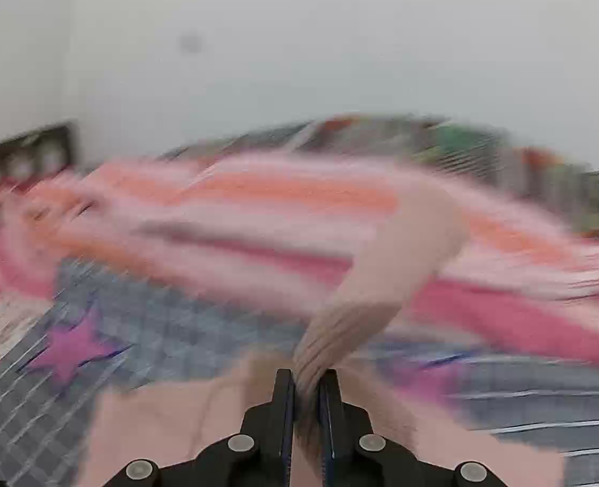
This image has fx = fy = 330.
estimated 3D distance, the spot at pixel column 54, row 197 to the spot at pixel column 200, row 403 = 579 mm
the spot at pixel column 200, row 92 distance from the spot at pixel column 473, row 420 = 735 mm
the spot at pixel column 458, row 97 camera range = 428 mm
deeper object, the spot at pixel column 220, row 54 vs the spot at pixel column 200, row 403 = the spot at pixel column 220, row 54
